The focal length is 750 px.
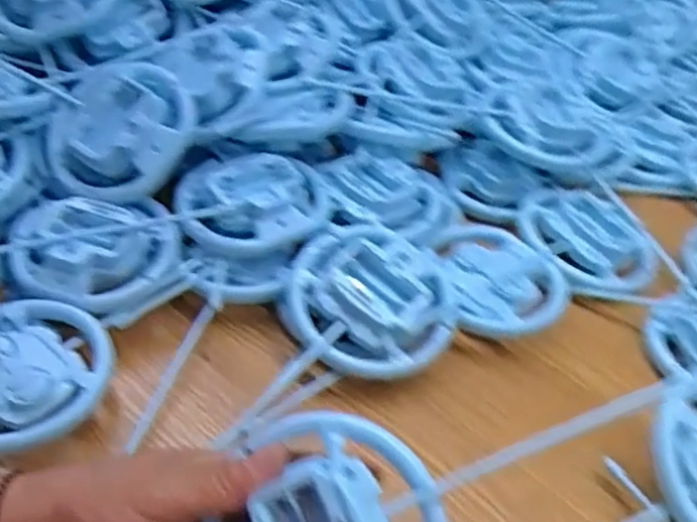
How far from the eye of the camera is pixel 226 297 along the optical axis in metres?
0.499

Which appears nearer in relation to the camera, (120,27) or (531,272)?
(531,272)

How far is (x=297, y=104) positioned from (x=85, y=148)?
6.39 inches

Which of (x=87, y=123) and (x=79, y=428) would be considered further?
(x=87, y=123)

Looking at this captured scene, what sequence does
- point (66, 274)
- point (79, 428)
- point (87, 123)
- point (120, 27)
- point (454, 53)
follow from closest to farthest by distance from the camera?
1. point (79, 428)
2. point (66, 274)
3. point (87, 123)
4. point (120, 27)
5. point (454, 53)

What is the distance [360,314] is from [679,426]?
0.599 feet

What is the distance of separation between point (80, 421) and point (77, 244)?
0.402ft

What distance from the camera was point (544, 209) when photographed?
587 mm

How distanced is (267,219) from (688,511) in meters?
0.297

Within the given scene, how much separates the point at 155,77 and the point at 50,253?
0.520 ft

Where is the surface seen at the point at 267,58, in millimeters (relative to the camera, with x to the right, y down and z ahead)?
(-63, -158, 585)

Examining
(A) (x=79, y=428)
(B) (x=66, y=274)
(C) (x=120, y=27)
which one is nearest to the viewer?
(A) (x=79, y=428)

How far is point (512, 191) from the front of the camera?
0.623m

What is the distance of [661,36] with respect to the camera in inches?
33.57

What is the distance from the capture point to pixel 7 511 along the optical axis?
0.314 m

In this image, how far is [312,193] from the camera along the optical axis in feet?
1.800

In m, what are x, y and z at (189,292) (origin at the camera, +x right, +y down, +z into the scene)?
(-0.108, 0.022, 0.508)

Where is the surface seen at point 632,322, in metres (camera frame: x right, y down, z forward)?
(0.197, 0.043, 0.534)

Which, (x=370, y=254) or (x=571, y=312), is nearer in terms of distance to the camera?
(x=370, y=254)

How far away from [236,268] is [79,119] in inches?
6.08

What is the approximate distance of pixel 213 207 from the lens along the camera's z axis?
0.499 meters

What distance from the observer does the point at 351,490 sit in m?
0.310

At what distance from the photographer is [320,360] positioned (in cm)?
45.3
